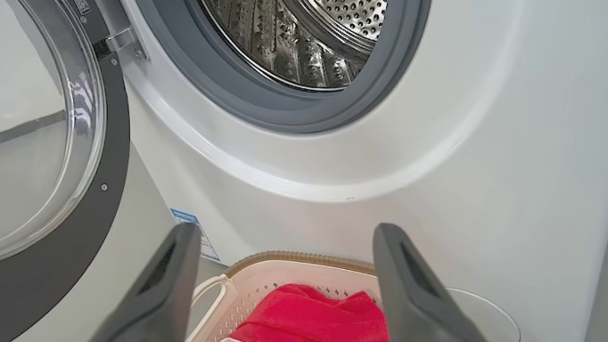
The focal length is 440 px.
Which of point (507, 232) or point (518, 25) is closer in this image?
point (518, 25)

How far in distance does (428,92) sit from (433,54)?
33 mm

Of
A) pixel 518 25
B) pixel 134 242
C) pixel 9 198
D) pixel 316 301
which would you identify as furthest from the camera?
pixel 134 242

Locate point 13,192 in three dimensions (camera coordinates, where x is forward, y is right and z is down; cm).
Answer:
(43.2, -30.2, 2.3)

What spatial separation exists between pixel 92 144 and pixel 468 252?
1.373 ft

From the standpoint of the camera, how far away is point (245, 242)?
25.88 inches

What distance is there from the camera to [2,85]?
0.422m

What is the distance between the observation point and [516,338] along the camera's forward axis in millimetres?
470

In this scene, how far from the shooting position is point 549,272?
394 millimetres

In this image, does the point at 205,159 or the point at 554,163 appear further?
the point at 205,159

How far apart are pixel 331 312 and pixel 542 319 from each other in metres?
0.208

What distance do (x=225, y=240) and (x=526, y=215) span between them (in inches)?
17.61

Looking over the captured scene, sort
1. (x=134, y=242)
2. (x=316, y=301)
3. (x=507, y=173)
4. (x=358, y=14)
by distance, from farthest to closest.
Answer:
(x=134, y=242)
(x=358, y=14)
(x=316, y=301)
(x=507, y=173)

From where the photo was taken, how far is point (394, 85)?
0.386 meters

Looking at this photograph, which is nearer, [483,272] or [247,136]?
[483,272]

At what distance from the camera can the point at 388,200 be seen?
0.442 m

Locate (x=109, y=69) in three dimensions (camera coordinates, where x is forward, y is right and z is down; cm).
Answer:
(50.2, -23.1, -12.0)

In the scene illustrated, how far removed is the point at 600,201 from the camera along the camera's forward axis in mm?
329

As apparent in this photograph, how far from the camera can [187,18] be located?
1.663ft

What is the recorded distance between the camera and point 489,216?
390 mm

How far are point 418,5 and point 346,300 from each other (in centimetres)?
33.1

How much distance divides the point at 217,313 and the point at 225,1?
407 mm

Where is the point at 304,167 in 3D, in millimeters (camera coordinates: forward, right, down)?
(507, 0, -3)
